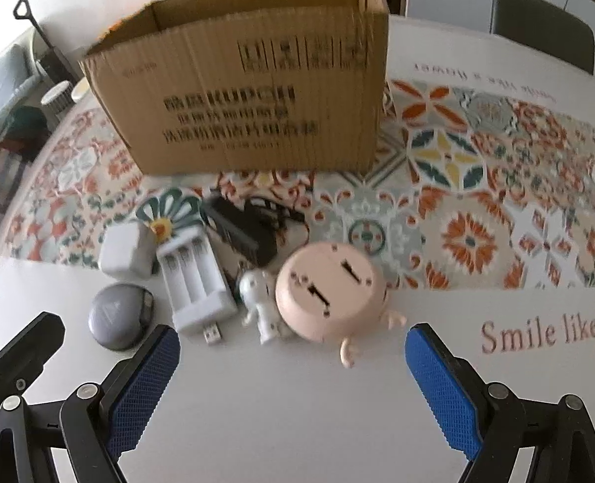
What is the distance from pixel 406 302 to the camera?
0.212 meters

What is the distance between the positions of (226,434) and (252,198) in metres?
0.184

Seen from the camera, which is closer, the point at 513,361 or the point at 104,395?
the point at 104,395

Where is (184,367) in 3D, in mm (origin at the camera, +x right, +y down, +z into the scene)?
(-83, 93, 200)

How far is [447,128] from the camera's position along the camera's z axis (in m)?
0.302

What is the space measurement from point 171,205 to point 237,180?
6.9 cm

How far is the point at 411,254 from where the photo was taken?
0.755 ft

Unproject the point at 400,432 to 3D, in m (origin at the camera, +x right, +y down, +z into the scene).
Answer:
(0.069, 0.127, 0.166)

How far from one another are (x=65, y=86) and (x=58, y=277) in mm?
1452

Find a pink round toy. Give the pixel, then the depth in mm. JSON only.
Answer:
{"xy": [330, 294], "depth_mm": 183}

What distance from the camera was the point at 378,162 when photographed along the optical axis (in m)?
0.281

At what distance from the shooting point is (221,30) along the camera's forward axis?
0.509ft

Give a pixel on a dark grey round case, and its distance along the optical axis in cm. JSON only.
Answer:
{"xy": [120, 314], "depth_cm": 19.5}

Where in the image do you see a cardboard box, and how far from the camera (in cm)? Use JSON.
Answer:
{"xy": [248, 91], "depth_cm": 19.9}

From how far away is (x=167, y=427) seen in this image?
0.580ft

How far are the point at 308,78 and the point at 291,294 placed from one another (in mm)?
143

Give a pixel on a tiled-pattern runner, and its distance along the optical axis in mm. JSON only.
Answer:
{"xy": [510, 211], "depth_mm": 242}

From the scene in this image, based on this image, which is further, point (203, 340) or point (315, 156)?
point (315, 156)

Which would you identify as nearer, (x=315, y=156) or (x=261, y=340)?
(x=261, y=340)

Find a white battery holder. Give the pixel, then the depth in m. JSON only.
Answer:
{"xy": [196, 284], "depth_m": 0.221}

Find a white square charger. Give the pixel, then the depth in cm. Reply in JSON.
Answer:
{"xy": [125, 250], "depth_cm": 22.0}

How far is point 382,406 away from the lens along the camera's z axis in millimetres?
177

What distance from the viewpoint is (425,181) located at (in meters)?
0.265
